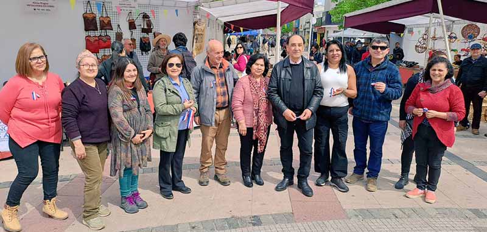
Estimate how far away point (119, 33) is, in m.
7.00
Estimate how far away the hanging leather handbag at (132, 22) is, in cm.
716.0
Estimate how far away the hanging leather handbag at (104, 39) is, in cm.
671.1
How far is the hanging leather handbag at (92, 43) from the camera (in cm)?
659.4
